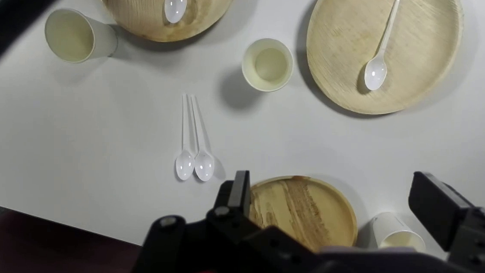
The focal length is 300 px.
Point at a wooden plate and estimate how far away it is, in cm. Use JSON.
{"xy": [350, 15], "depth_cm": 48.7}
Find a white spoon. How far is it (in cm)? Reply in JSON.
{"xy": [185, 159], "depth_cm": 57.5}
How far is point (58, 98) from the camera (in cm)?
55.8
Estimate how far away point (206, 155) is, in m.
0.568
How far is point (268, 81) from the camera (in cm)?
52.2
